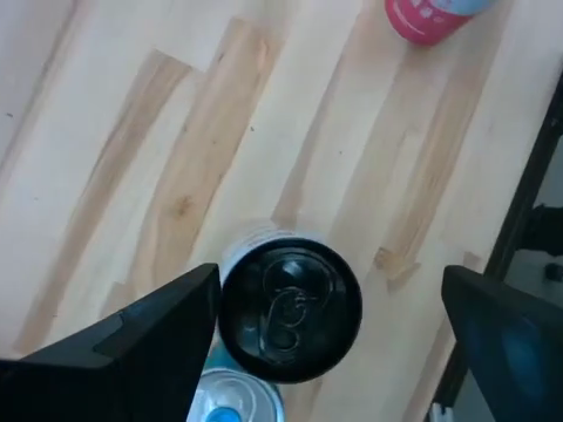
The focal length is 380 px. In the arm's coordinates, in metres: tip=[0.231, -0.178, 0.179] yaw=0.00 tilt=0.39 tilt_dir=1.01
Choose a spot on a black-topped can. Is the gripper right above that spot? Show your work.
Black-topped can: at (290, 311)
Going straight down, the gripper lands at: (309, 266)
Error right in the image ~ -0.007 m
Error up in the image ~ -0.016 m
Image right, in the arm's axes = (cos(yaw), sin(yaw)) = (cos(0.00), sin(0.00)) = (1.000, 0.000)
Image up, in the arm's axes = (-sin(yaw), cos(yaw)) = (0.000, 1.000)
Move = error right * image right + error up * image up = -0.007 * (1.000, 0.000) + (-0.016) * (0.000, 1.000) = (-0.007, -0.016) m
New position = tip + move = (0.231, -0.178) + (-0.007, -0.016) = (0.224, -0.194) m
Distance to move = sqrt((-0.007)**2 + (-0.016)**2) = 0.017 m
Lined up (within 0.02 m)? 0.017 < 0.02, so yes
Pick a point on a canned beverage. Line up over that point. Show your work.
Canned beverage: at (236, 399)
Going straight down, the gripper lands at: (309, 266)
Error right in the image ~ -0.025 m
Error up in the image ~ -0.059 m
Image right, in the arm's axes = (cos(yaw), sin(yaw)) = (cos(0.00), sin(0.00)) = (1.000, 0.000)
Image up, in the arm's axes = (-sin(yaw), cos(yaw)) = (0.000, 1.000)
Move = error right * image right + error up * image up = -0.025 * (1.000, 0.000) + (-0.059) * (0.000, 1.000) = (-0.025, -0.059) m
New position = tip + move = (0.231, -0.178) + (-0.025, -0.059) = (0.206, -0.237) m
Distance to move = sqrt((-0.025)**2 + (-0.059)**2) = 0.064 m
Already lined up (within 0.02 m)? 0.064 >= 0.02, so no
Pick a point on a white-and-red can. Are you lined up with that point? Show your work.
White-and-red can: at (426, 19)
Going straight down, the gripper lands at: (309, 266)
Error right in the image ~ 0.117 m
Error up in the image ~ 0.157 m
Image right, in the arm's axes = (cos(yaw), sin(yaw)) = (cos(0.00), sin(0.00)) = (1.000, 0.000)
Image up, in the arm's axes = (-sin(yaw), cos(yaw)) = (0.000, 1.000)
Move = error right * image right + error up * image up = 0.117 * (1.000, 0.000) + 0.157 * (0.000, 1.000) = (0.117, 0.157) m
New position = tip + move = (0.231, -0.178) + (0.117, 0.157) = (0.348, -0.021) m
Distance to move = sqrt(0.117**2 + 0.157**2) = 0.196 m
Lined up (within 0.02 m)? 0.196 >= 0.02, so no
